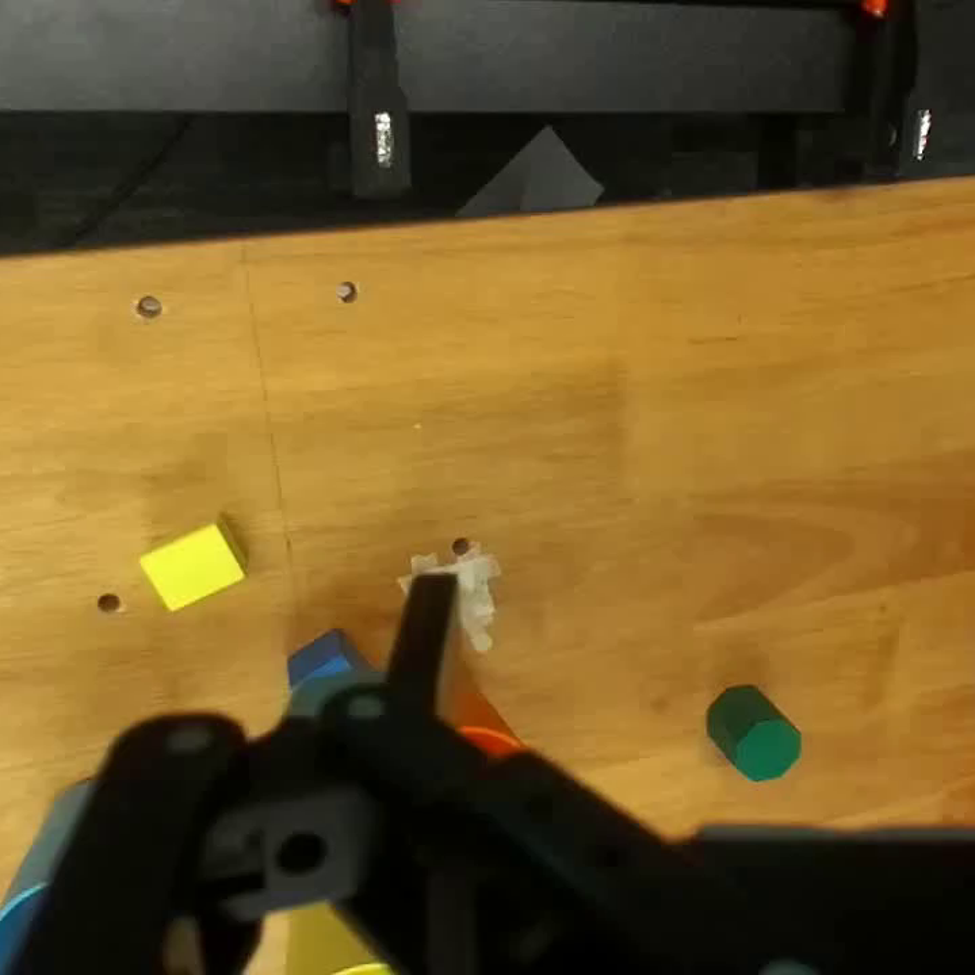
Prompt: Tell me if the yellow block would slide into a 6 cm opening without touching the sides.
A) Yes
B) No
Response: A)

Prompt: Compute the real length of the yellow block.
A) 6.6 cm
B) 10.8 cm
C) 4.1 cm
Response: C)

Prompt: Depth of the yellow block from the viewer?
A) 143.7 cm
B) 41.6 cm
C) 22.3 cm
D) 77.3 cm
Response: B)

